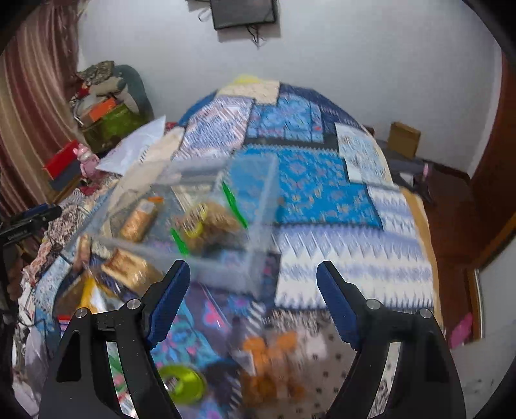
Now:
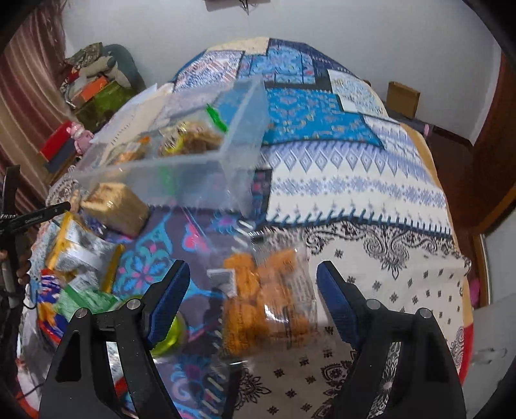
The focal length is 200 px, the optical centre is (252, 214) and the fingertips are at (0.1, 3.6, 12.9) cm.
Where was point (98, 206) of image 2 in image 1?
[122, 279]
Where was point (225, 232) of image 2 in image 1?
[241, 314]
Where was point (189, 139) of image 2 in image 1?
[207, 224]
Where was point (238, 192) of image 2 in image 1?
[251, 276]
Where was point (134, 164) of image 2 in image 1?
[159, 252]
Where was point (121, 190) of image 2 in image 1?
[144, 268]
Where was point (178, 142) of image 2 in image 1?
[197, 228]
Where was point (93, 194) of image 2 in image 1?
[114, 261]
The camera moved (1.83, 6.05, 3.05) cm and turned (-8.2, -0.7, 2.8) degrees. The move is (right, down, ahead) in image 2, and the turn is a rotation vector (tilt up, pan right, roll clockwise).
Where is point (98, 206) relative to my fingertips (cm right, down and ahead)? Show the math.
In image 1: (122, 279)
Lens distortion: too large to triangulate
Depth ≈ 16.0 cm
Right of the camera ≈ -15.7 cm
Down from the camera ≈ -0.8 cm
Offset = (right, down, depth) - fingertips = (-15.7, -0.8, 16.0) - (0.1, 3.6, 12.9) = (-15.8, -4.4, 3.1) cm
Between the fingers? no
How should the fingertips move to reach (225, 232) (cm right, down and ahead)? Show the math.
In image 1: (241, 314)
Lens distortion: too large to triangulate
Depth ≈ 17.6 cm
Right of the camera = (x - centre x) · depth / focal length = (225 - 252) · 17.6 / 200 = -2.4 cm
Down from the camera = (y - centre y) · depth / focal length = (232 - 214) · 17.6 / 200 = 1.6 cm
Offset = (right, down, depth) - fingertips = (-2.4, 1.6, 17.6) - (0.1, 3.6, 12.9) = (-2.5, -2.0, 4.7) cm
Between the fingers? no
